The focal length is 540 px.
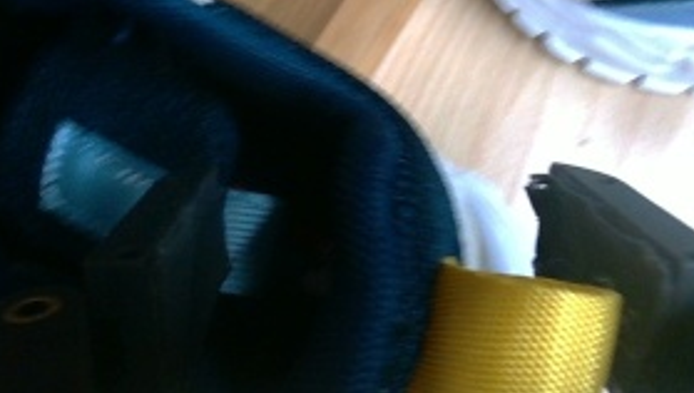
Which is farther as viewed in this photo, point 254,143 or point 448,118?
point 448,118

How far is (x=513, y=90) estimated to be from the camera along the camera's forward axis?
181 millimetres

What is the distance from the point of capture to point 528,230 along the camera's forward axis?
17.4 centimetres

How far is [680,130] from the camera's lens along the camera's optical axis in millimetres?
176

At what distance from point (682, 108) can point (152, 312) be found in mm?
178

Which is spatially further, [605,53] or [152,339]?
[605,53]

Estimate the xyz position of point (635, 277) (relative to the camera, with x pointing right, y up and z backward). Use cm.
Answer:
(4.0, -1.1, -7.4)

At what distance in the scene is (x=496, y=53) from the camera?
0.183 metres

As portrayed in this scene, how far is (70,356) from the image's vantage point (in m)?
0.060

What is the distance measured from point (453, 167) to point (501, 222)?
23 millimetres

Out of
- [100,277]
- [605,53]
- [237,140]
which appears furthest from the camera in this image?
[605,53]

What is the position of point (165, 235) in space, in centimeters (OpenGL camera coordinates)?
(-2.5, -0.5, -7.4)

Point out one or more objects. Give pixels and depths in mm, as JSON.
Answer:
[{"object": "navy collar", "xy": [195, 80], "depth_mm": 116}]

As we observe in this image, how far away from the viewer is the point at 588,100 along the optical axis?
0.588 ft

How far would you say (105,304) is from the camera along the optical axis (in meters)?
0.070

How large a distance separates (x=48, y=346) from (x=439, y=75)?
0.150m

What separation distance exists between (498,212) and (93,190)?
120 millimetres

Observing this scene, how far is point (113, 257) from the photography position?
70mm
